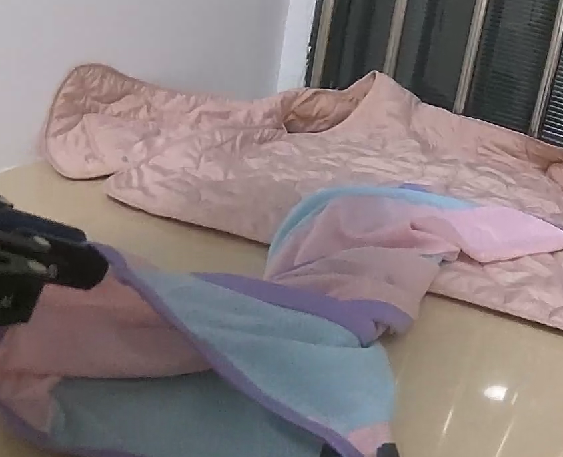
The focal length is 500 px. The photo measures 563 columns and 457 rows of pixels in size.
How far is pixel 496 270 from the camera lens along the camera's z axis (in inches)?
12.94

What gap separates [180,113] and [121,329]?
593 mm

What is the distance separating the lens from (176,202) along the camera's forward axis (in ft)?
1.32

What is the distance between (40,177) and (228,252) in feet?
0.95

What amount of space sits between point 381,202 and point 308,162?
8.70 inches

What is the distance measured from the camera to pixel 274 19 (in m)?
0.96

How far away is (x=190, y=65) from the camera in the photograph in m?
0.79

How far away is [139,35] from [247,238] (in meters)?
0.47

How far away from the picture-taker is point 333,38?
901 mm

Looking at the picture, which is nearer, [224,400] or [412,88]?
[224,400]

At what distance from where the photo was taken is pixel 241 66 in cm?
91.9

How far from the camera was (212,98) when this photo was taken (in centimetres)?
76.8

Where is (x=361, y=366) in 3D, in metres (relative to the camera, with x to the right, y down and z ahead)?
(0.028, 0.049, 0.171)

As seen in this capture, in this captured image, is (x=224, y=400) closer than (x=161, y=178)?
Yes

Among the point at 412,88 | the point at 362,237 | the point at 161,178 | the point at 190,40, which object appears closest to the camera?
the point at 362,237

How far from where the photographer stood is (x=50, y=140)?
0.57 meters

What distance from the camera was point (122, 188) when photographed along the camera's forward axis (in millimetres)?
436

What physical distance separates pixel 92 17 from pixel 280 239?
0.47 metres

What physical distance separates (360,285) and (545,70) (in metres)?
0.66

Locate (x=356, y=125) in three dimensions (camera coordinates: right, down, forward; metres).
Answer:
(0.107, -0.157, 0.735)

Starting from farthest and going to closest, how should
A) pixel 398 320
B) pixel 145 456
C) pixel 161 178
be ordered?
pixel 161 178, pixel 398 320, pixel 145 456

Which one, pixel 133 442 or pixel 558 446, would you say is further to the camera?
pixel 558 446

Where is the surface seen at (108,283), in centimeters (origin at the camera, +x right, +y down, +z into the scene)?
(-6.3, 1.7, 17.4)
